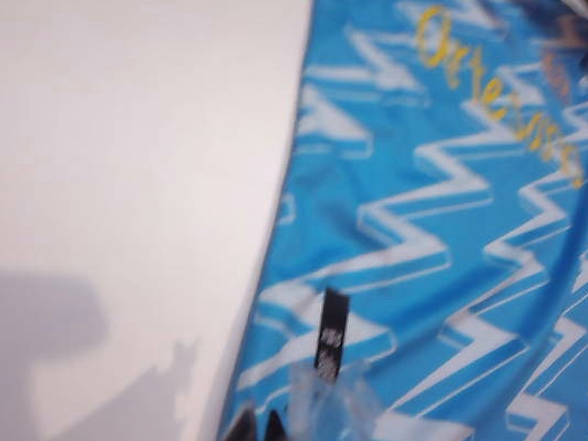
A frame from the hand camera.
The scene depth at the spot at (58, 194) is 17.9 centimeters.
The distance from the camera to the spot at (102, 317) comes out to 17.7 centimeters.
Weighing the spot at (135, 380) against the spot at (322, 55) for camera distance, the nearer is the spot at (135, 380).
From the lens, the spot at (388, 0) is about 35.6 centimeters away.
